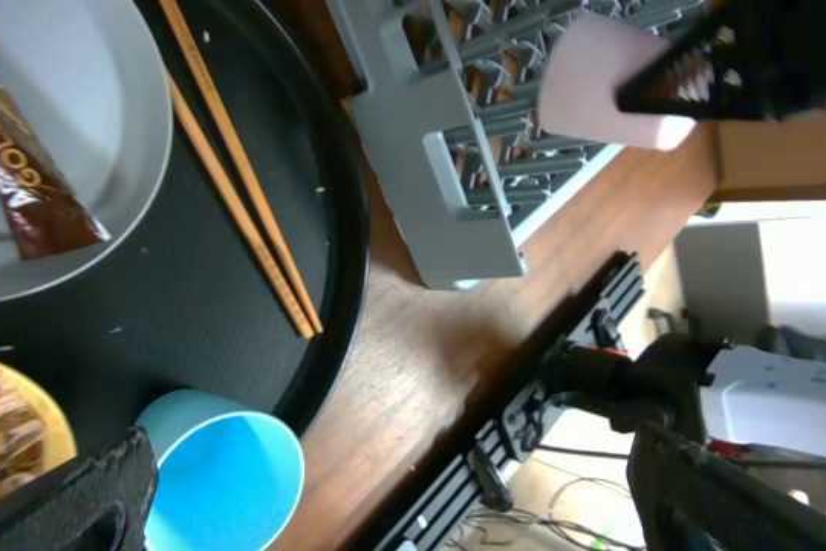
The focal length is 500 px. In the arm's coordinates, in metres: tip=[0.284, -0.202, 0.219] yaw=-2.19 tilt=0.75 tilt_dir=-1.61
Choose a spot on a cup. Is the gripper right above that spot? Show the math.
Cup: at (227, 449)
Going straight down, the gripper lands at: (137, 310)
Error right in the picture ≈ 0.037 m
Error up in the picture ≈ -0.078 m
Picture right, in the arm's axes = (cos(yaw), sin(yaw)) = (cos(-2.19), sin(-2.19)) = (-0.580, -0.814)
Picture up, in the arm's axes = (-sin(yaw), cos(yaw)) = (0.814, -0.580)
Move = error right · picture right + error up · picture up = 0.037 · (-0.580, -0.814) + (-0.078) · (0.814, -0.580) = (-0.085, 0.015) m
Goal = tip + move = (0.284, -0.202) + (-0.085, 0.015) = (0.199, -0.187) m
Length of the move = √((-0.085)² + 0.015²) = 0.086 m
Lined up (within 0.02 m)? 0.086 ≥ 0.02, so no
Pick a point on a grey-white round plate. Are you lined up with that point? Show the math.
Grey-white round plate: at (69, 46)
Going straight down, the gripper lands at: (137, 310)
Error right in the picture ≈ -0.030 m
Error up in the picture ≈ 0.136 m
Picture right, in the arm's axes = (cos(yaw), sin(yaw)) = (cos(-2.19), sin(-2.19)) = (-0.580, -0.814)
Picture up, in the arm's axes = (-sin(yaw), cos(yaw)) = (0.814, -0.580)
Move = error right · picture right + error up · picture up = -0.030 · (-0.580, -0.814) + 0.136 · (0.814, -0.580) = (0.128, -0.054) m
Goal = tip + move = (0.284, -0.202) + (0.128, -0.054) = (0.412, -0.256) m
Length of the move = √(0.128² + (-0.054)²) = 0.139 m
Lined up (within 0.02 m)? 0.139 ≥ 0.02, so no
